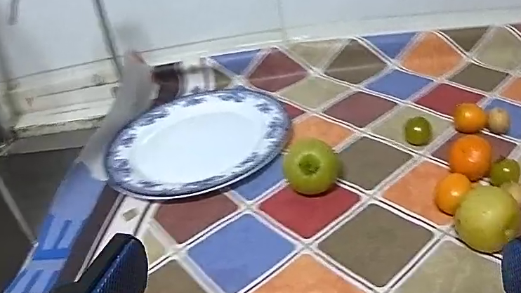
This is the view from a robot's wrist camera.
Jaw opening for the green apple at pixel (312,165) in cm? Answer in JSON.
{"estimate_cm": 4.6}
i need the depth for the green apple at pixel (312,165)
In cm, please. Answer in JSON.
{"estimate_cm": 35.3}
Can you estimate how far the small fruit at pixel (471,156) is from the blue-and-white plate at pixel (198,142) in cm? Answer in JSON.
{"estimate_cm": 26.0}
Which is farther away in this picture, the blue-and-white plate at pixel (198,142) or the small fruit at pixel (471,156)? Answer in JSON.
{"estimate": "blue-and-white plate"}
